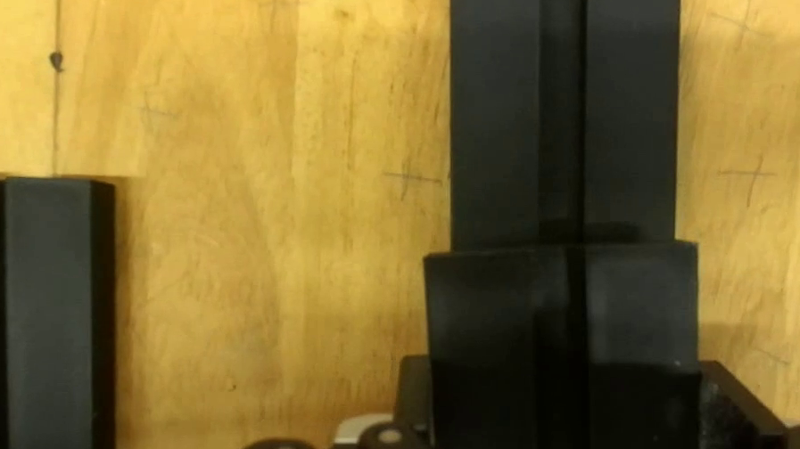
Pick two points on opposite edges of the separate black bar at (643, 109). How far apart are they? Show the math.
Real size ≈ 2.3 cm
Edge pixels: (586, 109), (676, 110)
Size in the image = sqrt((676 - 586)^2 + (110 - 109)^2) = 90 px
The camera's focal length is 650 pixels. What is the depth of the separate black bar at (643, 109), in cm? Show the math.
Distance = focal length * real size / size in the image = 650 * 2.3 / 90 = 16.6 cm
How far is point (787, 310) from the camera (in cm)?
19.9
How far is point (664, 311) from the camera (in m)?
0.152
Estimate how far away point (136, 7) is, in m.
0.202
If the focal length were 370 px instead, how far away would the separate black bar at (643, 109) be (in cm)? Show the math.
Distance = focal length * real size / size in the image = 370 * 2.3 / 90 = 9.5 cm
